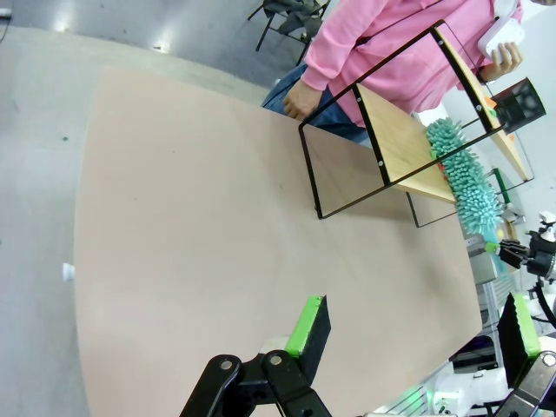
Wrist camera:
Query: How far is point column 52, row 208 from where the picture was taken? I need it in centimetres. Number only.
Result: 93.6
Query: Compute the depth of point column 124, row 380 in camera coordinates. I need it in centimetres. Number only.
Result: 30.1
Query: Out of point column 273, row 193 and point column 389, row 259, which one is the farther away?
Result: point column 389, row 259
